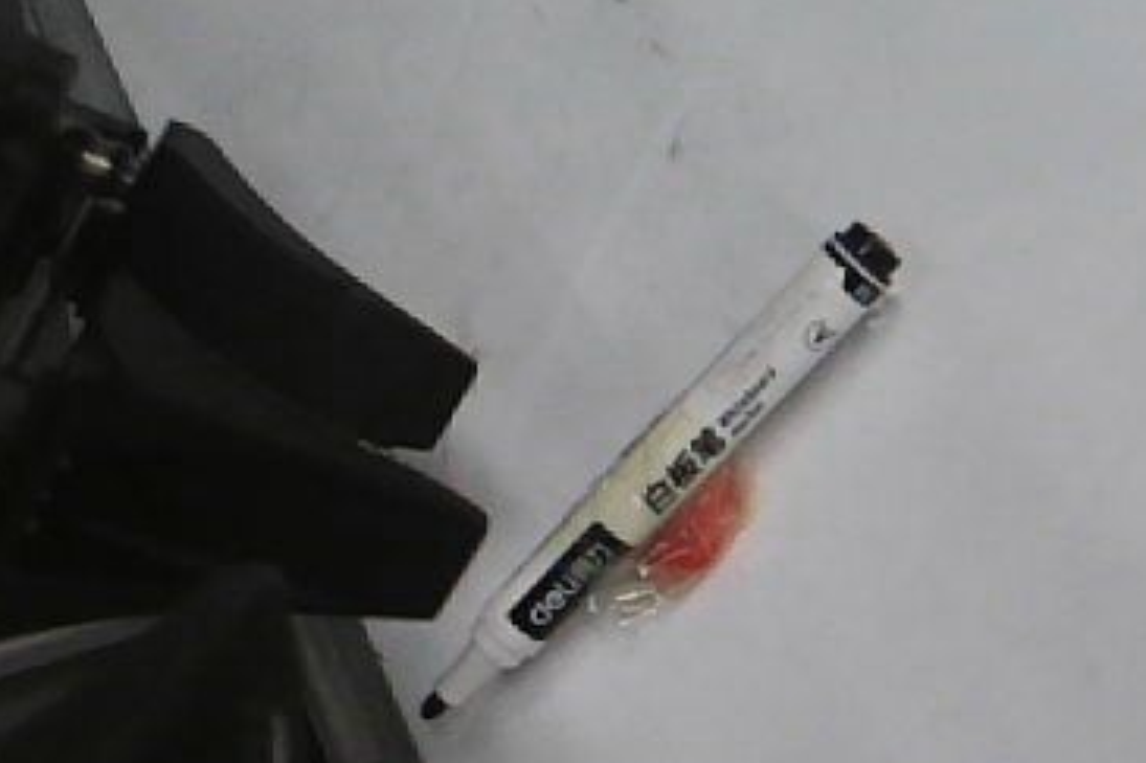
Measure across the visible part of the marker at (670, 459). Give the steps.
True size ≈ 13.5 cm
Endpoints: (423, 715), (882, 242)
Size in the image = sqrt((882 - 423)^2 + (715 - 242)^2) = 659 px
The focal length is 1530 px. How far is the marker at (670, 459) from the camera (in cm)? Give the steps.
Depth = focal length * true size / size in the image = 1530 * 13.5 / 659 = 31.3 cm
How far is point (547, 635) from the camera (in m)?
0.309
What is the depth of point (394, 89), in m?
0.423
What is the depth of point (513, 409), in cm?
35.8
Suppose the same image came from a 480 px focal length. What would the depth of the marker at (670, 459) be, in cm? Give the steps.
Depth = focal length * true size / size in the image = 480 * 13.5 / 659 = 9.8 cm
